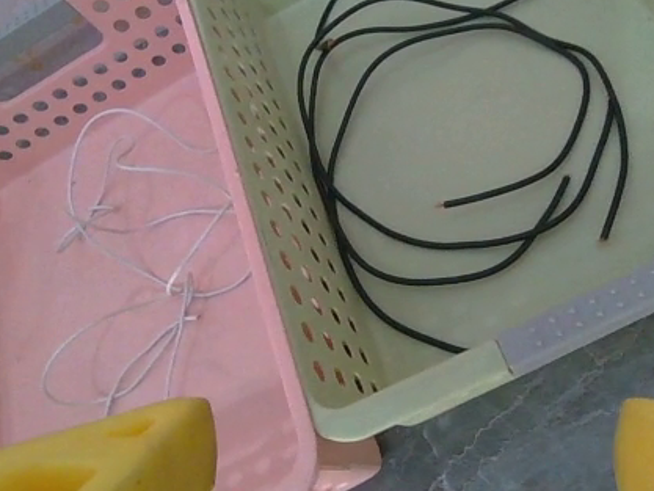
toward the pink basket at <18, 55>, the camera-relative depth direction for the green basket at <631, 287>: farther
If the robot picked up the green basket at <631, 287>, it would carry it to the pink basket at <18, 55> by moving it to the left in the frame.
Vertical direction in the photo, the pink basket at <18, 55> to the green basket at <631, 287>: down.
